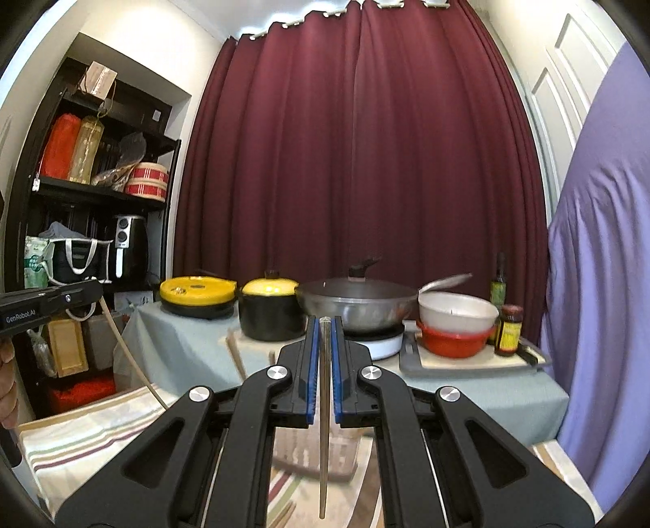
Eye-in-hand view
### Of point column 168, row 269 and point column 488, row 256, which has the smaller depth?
Point column 488, row 256.

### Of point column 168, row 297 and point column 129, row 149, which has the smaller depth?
Point column 168, row 297.

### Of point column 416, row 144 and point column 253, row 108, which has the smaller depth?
Point column 416, row 144.

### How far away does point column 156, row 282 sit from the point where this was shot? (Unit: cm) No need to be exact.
102 centimetres.

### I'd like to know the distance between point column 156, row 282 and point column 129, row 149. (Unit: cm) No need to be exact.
68 centimetres.

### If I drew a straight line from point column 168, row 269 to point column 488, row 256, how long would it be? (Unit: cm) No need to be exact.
147 centimetres.

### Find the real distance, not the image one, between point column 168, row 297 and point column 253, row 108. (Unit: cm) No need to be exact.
103 centimetres.

